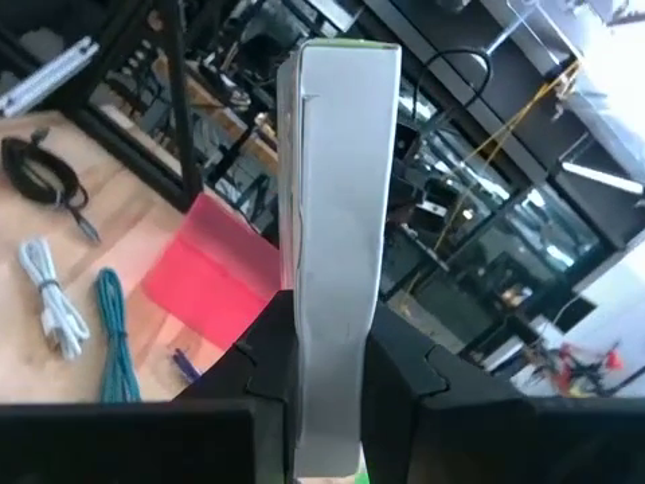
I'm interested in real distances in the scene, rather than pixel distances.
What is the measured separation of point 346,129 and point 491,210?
193.10 inches

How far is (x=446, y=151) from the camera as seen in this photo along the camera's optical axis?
4.540m

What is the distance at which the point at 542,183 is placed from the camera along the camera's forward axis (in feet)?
14.834

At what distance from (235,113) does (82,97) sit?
3.573 feet

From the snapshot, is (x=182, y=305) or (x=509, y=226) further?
(x=509, y=226)

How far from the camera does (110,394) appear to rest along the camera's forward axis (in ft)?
0.963

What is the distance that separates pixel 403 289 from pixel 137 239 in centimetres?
445.0

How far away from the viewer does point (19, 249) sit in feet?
1.111

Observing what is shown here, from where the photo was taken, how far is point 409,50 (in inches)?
170.64

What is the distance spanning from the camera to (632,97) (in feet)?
12.303

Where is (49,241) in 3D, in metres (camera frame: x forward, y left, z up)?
(0.374, 0.247, 0.001)

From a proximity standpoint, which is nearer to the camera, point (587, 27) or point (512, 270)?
point (587, 27)

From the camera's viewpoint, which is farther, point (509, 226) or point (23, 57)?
point (509, 226)

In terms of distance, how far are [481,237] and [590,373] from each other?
5.565ft

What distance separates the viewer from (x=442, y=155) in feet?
14.931

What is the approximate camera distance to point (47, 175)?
1.418 ft

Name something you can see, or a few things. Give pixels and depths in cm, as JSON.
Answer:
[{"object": "box", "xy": [333, 230], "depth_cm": 7.5}]

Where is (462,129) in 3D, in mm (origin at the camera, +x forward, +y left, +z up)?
(4476, -1394, 1125)
